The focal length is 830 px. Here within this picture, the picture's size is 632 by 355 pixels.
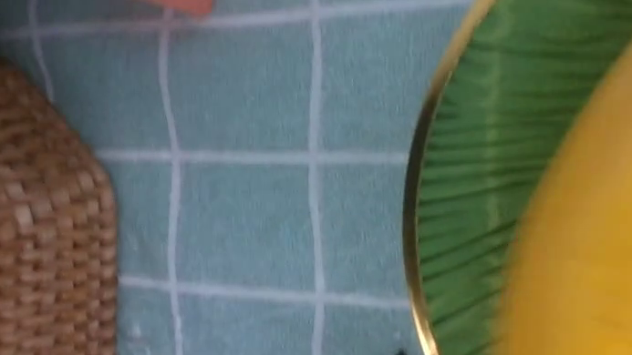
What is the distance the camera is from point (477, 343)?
188mm

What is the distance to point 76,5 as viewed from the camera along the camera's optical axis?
0.904ft

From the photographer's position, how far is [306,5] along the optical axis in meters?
0.244

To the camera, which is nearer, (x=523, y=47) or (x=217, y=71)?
(x=523, y=47)

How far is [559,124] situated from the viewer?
0.180 metres

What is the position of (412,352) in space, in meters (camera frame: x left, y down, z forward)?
(-0.027, 0.049, 0.232)

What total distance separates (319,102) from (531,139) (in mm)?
77

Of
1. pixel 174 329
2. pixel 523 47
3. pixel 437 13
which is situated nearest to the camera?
pixel 523 47

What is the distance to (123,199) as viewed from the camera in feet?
0.883

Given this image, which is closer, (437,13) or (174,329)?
(437,13)

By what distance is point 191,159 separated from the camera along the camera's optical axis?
0.853 ft

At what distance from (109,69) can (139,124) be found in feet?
0.070

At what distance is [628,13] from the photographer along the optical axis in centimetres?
17.5

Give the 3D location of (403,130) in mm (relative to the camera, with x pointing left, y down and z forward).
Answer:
(-24, -13, 230)

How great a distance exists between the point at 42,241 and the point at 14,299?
2.0 cm

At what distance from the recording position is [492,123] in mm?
182

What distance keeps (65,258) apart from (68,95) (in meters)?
0.065

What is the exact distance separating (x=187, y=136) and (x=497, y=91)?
112mm

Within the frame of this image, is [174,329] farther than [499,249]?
Yes

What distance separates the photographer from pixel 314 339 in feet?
0.800

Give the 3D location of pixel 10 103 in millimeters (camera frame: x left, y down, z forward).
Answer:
(95, -23, 256)

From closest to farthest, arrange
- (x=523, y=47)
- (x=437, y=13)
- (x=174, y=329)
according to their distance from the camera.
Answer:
(x=523, y=47)
(x=437, y=13)
(x=174, y=329)

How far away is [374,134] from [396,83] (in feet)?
0.051
